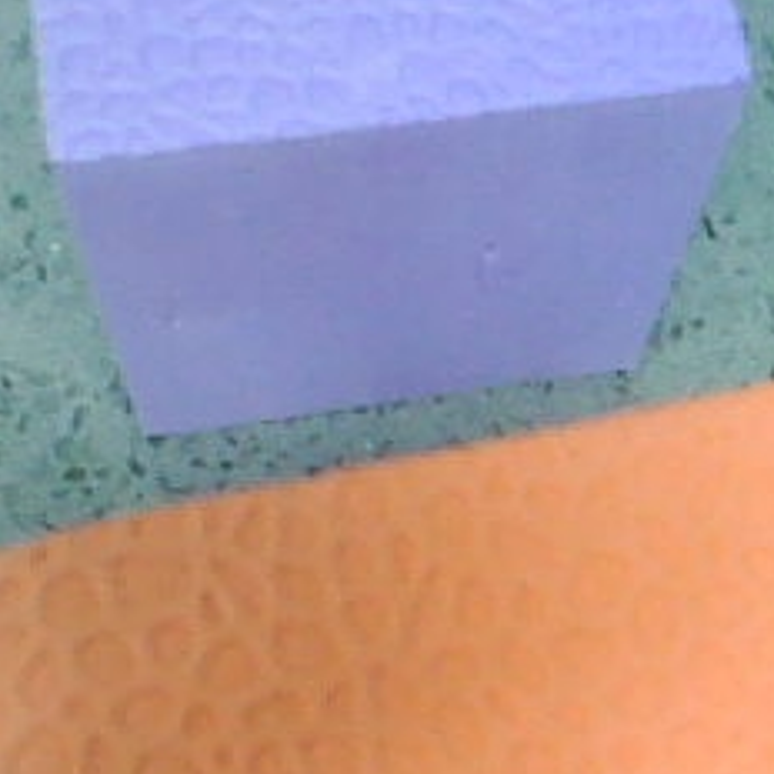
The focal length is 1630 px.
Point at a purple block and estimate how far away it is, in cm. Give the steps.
Location: (395, 68)
Edges: (48, 122), (741, 43)
Size in pixels = √((741 - 48)² + (122 - 43)²) = 697 px
Physical size ≈ 5.9 cm
Depth = focal length · physical size / size in pixels = 1630 · 5.9 / 697 = 13.8 cm
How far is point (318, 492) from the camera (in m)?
0.098
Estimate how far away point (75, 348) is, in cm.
19.4
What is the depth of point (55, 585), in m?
0.095
